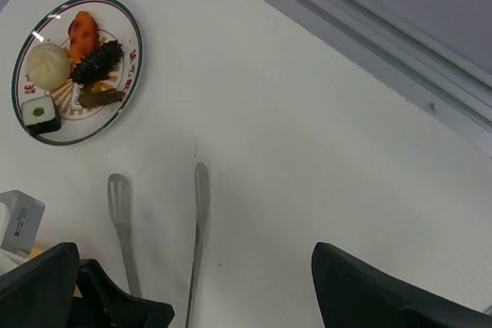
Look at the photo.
Operator: Distance, please: fingertips to the patterned plate located at <82, 123>.
A. 84.9 centimeters
B. 41.2 centimeters
Robot: B
